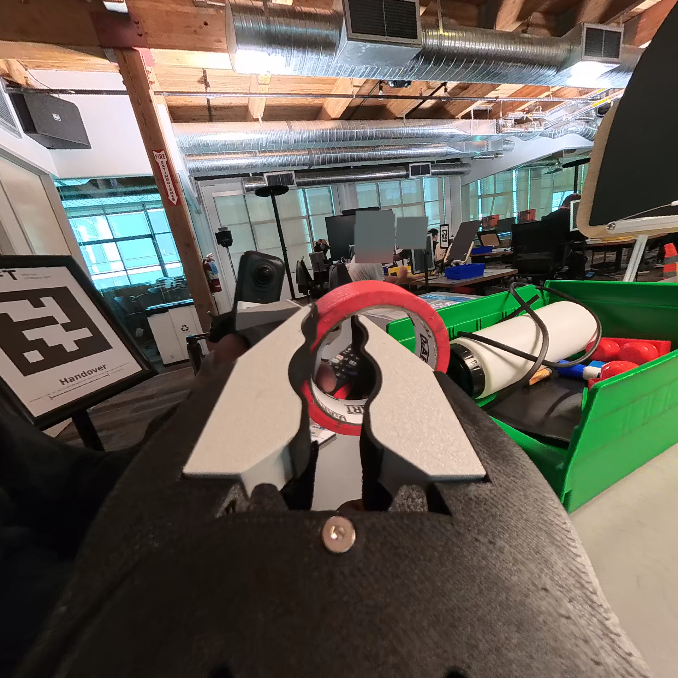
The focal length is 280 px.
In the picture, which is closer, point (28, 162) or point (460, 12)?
point (28, 162)

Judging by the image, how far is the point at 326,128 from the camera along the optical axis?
13.538 ft

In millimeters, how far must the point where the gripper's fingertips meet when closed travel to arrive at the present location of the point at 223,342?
112

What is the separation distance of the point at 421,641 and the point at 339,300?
0.386ft

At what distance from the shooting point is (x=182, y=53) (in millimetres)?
2424

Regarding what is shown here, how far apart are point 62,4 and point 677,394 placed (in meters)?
3.841

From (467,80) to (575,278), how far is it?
2.489 metres

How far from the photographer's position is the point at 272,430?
0.074 metres

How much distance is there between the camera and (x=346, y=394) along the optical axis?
0.176m

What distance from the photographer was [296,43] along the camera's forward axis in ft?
7.092

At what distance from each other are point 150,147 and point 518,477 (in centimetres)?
335.3

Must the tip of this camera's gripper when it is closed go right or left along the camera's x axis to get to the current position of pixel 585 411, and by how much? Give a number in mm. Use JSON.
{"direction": "right", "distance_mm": 135}

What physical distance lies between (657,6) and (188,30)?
5134 millimetres

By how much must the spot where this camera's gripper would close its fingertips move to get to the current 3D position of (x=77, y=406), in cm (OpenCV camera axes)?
(-45.6, 13.4, 34.5)

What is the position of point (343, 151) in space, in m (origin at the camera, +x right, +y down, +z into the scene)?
(0.069, -3.161, 4.800)

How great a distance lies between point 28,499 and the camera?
26.1 cm

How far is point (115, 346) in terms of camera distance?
1.978ft

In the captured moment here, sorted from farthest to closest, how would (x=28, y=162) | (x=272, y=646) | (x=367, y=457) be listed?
1. (x=28, y=162)
2. (x=367, y=457)
3. (x=272, y=646)

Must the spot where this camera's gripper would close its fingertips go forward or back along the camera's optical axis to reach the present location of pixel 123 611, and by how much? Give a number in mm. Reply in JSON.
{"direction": "back", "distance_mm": 111}

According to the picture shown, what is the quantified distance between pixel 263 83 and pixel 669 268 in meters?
4.436

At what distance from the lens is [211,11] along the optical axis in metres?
2.342

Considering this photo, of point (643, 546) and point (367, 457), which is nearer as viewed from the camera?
point (367, 457)

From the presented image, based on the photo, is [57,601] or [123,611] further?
[57,601]

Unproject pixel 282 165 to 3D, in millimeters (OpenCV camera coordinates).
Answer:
(-949, -2912, 4763)

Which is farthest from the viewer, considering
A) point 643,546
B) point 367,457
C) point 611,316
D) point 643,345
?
point 611,316

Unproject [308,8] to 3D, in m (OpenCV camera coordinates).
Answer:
(-0.225, -2.460, 2.118)

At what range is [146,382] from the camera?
318.2cm
